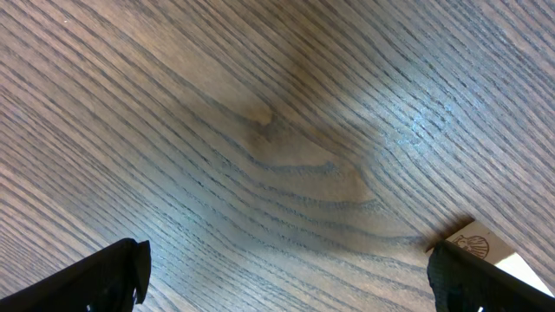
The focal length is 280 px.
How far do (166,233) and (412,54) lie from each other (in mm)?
157

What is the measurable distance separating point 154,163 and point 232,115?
5.1 centimetres

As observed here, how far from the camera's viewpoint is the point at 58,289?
6.2cm

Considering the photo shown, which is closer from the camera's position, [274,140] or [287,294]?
[274,140]

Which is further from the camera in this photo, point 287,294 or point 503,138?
point 287,294

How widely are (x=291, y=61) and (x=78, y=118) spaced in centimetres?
11.7

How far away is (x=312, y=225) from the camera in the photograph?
5.95 inches

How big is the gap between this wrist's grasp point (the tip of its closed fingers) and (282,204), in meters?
0.055

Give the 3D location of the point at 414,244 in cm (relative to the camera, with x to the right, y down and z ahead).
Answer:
(7.2, 4.7, 14.8)

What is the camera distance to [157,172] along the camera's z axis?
0.152 meters

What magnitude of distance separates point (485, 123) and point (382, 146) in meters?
0.048

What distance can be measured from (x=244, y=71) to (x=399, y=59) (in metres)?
0.072

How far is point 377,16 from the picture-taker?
0.125 m

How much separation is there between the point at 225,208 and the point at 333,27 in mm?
106

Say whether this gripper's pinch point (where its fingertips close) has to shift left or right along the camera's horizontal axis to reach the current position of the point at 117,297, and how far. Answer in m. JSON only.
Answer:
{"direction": "left", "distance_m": 0.047}

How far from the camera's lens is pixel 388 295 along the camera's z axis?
15.7 cm

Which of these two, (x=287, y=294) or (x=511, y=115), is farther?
(x=287, y=294)

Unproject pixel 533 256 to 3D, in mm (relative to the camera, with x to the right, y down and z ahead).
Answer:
(132, 52, 144)

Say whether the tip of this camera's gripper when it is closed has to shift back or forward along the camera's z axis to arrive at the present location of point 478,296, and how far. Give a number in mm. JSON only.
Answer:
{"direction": "back", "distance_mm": 24}

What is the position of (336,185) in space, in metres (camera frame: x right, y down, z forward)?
(0.029, 0.015, 0.145)

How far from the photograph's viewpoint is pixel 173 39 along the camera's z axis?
13.5 cm

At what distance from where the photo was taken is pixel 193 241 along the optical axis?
0.524 feet

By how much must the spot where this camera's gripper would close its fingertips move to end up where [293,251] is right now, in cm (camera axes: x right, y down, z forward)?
(0.9, 1.9, 6.1)

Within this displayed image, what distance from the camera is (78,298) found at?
2.61 inches

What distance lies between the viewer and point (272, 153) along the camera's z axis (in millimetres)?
144
